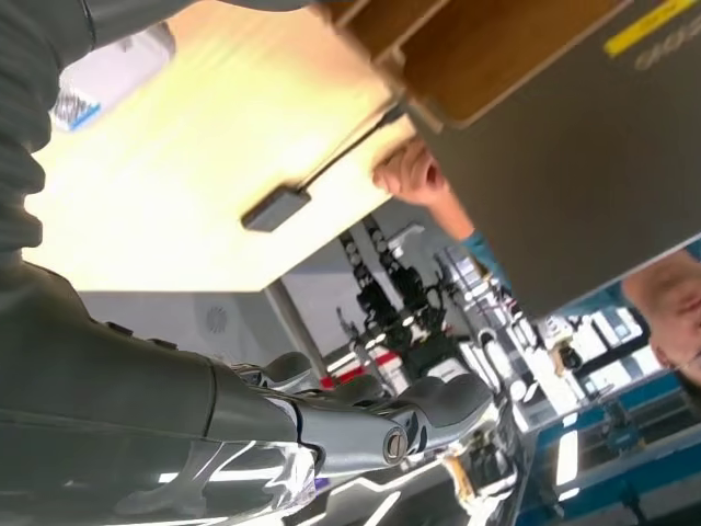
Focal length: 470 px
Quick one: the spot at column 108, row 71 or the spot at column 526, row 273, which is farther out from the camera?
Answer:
Probably the spot at column 526, row 273.
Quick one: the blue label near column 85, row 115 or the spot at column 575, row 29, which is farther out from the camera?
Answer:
Probably the blue label near column 85, row 115.
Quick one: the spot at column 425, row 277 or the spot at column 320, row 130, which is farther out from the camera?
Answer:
Probably the spot at column 425, row 277.
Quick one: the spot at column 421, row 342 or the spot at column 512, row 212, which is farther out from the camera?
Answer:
Probably the spot at column 421, row 342.
